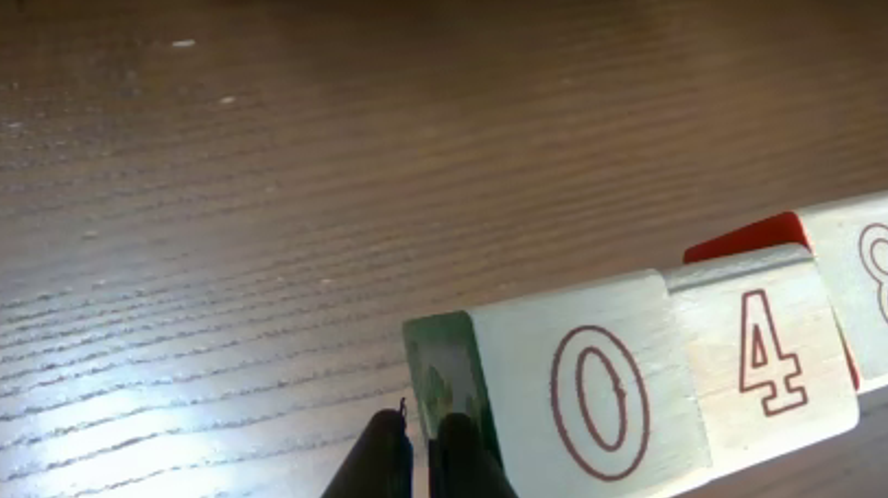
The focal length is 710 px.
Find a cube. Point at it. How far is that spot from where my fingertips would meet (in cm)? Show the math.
Where the fingertips would meet: at (415, 449), depth ≈ 9.5 cm
Cube: at (871, 236), depth ≈ 12.0 cm
Forward = object depth - fingertip depth = 12.0 - 9.5 = 2.5 cm
Right of the fingertips ≈ 7.8 cm
Down from the fingertips ≈ -2.7 cm
Total distance = sqrt(forward^2 + right^2 + down^2) = sqrt(2.5^2 + 7.8^2 + (-2.7)^2) = 8.6 cm
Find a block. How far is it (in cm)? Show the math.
Position in the image: (755, 319)
Edge pixels: (739, 257), (789, 449)
Apparent size = sqrt((789 - 739)^2 + (449 - 257)^2) = 198 px
Real size ≈ 2.9 cm
Depth = focal length * real size / apparent size = 710 * 2.9 / 198 = 10.4 cm
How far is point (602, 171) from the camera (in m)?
0.242
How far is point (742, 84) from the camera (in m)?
0.263
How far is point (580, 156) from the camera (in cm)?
23.8
